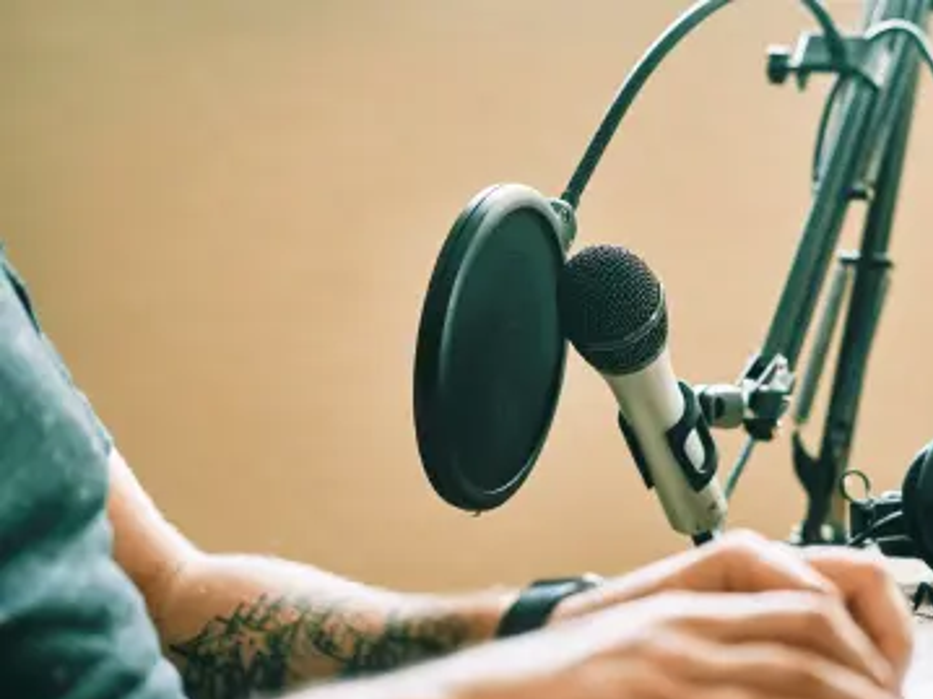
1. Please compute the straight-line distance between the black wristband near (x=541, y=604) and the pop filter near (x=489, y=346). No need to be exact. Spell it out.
Thirteen centimetres.
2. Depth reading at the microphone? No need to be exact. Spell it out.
One hundred ten centimetres.
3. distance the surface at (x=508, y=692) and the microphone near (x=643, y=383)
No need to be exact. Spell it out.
Thirty-two centimetres.
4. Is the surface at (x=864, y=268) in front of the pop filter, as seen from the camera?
No.
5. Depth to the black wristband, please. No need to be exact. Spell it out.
One hundred five centimetres.
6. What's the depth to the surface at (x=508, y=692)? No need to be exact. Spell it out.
Eighty centimetres.
